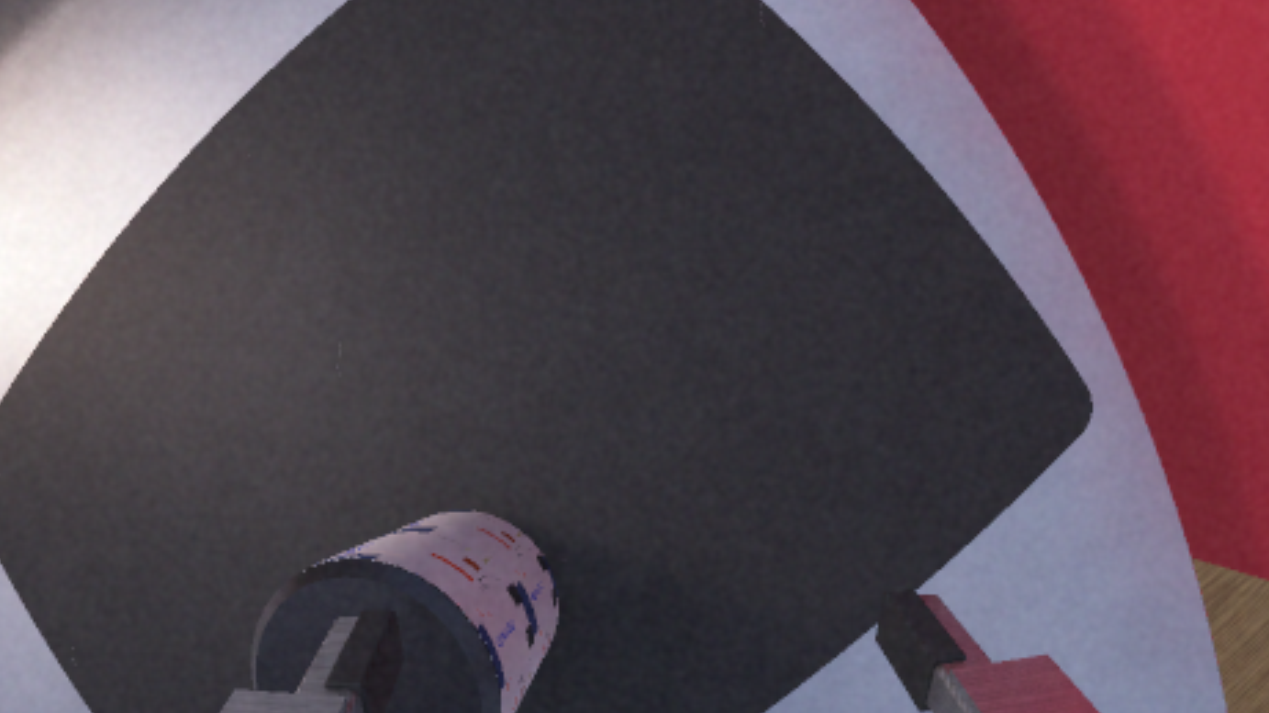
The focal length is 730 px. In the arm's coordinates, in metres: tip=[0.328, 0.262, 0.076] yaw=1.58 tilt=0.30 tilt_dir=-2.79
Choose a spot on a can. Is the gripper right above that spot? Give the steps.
Can: pixel (452, 642)
Spot straight below the gripper: (654, 538)
Gap right in the image ≈ -0.048 m
Gap up in the image ≈ -0.008 m
Image right, in the arm's axes = (cos(yaw), sin(yaw)) = (cos(1.58), sin(1.58)) = (-0.009, 1.000)
Image up, in the arm's axes = (-sin(yaw), cos(yaw)) = (-1.000, -0.009)
Move = gap right · image right + gap up · image up = -0.048 · (-0.009, 1.000) + (-0.008) · (-1.000, -0.009) = (0.008, -0.048) m
Target = tip + move = (0.328, 0.262) + (0.008, -0.048) = (0.336, 0.214) m
Distance to move = √(0.008² + (-0.048)²) = 0.049 m
Lined up (within 0.02 m)? 0.049 ≥ 0.02, so no
